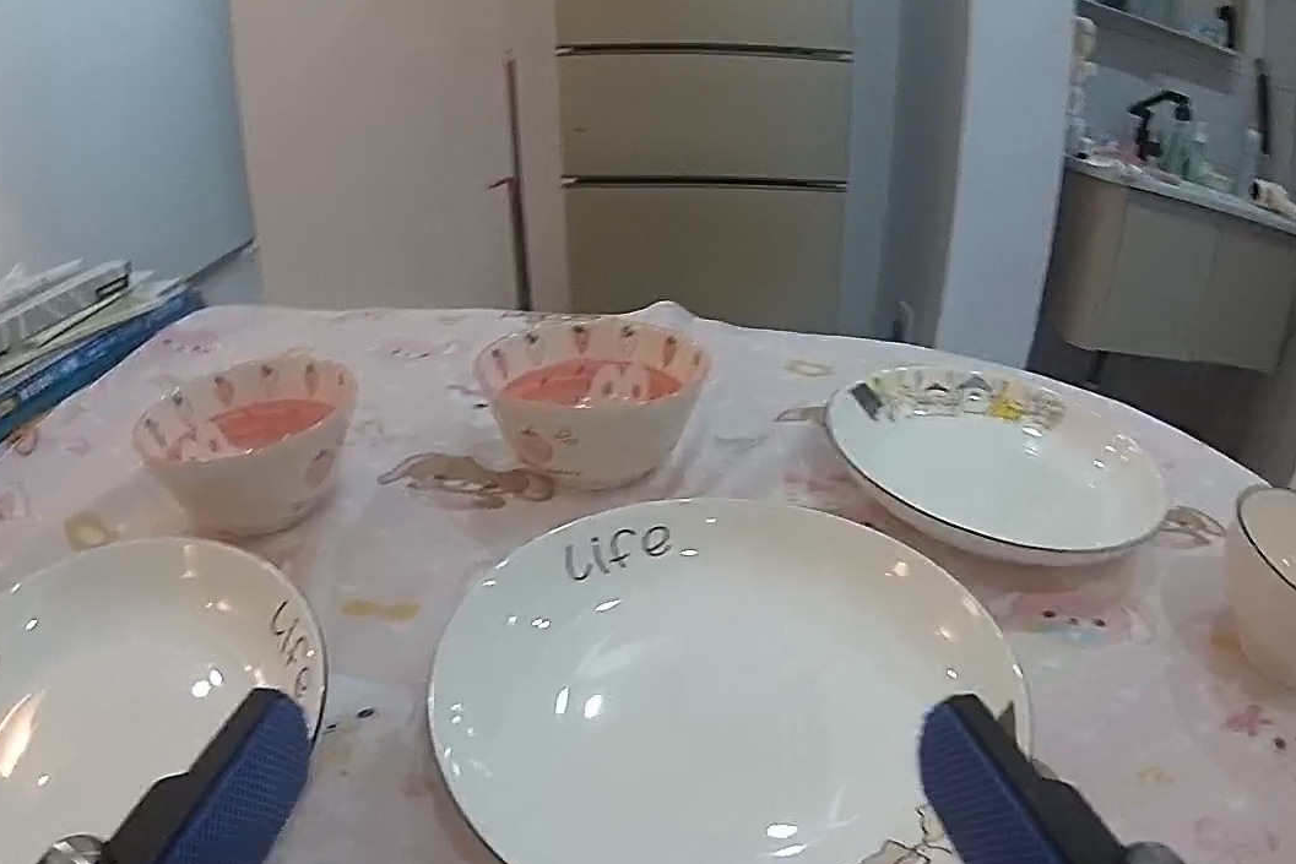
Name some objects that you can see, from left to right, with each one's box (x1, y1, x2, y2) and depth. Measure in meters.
1. white bowl: [132, 353, 357, 537], 0.405 m
2. white bowl: [476, 317, 710, 490], 0.446 m
3. white plate: [825, 364, 1167, 566], 0.412 m

